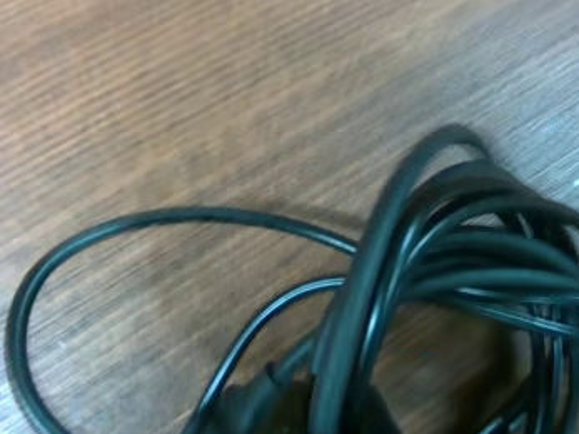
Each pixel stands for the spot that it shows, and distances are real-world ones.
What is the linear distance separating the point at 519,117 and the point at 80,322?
13.6 cm

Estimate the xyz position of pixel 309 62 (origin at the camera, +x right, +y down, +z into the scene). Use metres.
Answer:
(0.006, -0.045, 0.157)

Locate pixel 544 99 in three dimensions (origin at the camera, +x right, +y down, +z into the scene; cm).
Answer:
(7.9, -3.6, 16.1)

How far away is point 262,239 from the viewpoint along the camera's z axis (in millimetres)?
146

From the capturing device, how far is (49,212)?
14.4 cm

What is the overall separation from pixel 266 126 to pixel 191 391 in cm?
7.3

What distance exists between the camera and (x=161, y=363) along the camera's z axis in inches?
5.46

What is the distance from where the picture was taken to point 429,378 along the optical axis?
14.3 centimetres

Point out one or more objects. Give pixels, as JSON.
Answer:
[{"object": "cables", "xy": [468, 254]}]

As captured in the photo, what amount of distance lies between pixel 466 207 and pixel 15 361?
0.371 feet

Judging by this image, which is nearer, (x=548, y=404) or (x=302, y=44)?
(x=548, y=404)

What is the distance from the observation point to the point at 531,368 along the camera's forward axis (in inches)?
5.56

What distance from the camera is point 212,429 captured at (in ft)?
0.442

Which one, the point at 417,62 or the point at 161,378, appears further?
the point at 417,62

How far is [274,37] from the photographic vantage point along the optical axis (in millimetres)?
158

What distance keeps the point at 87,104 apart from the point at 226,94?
37mm

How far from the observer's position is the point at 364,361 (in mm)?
88
